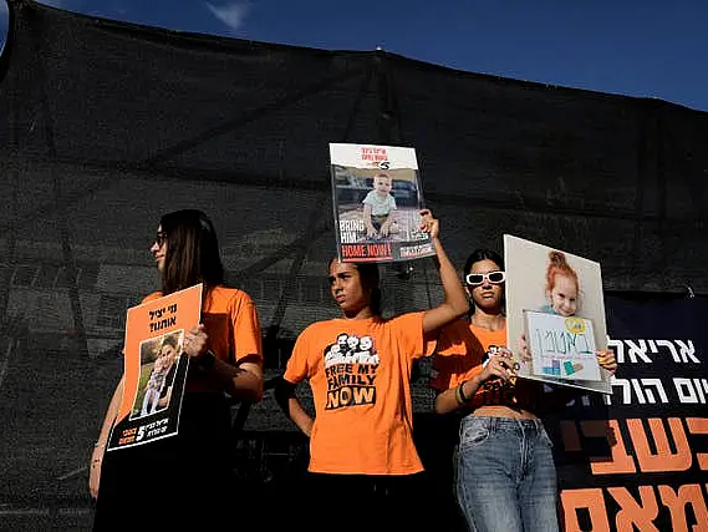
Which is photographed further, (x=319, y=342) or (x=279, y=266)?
(x=279, y=266)

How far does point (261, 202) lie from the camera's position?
265cm

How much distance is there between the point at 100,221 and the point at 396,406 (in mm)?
1302

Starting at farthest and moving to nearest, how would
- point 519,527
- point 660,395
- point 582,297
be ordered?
point 660,395 → point 582,297 → point 519,527

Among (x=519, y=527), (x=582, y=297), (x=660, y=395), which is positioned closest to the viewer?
(x=519, y=527)

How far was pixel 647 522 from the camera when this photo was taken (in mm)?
2571

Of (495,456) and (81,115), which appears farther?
(81,115)

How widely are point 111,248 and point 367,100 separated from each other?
1.27m

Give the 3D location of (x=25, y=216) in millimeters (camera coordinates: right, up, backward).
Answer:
(-1174, 178, -2365)

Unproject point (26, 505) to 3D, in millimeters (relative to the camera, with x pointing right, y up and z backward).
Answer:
(-1034, -755, -2091)

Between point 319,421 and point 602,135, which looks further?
point 602,135

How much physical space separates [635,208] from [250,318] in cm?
219

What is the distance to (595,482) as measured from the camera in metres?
2.59

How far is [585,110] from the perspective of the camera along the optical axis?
330 cm

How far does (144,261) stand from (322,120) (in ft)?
3.21

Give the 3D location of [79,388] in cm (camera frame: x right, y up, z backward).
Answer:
(-93, -41, -224)

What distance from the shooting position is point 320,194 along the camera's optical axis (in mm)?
2729

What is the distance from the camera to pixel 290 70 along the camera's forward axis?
287 centimetres

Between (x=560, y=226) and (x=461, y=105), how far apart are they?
28.6 inches

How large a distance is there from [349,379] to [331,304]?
0.59 m

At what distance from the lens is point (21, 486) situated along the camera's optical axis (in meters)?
2.10

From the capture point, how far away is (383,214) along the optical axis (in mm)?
2185

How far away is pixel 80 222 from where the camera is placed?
242 centimetres
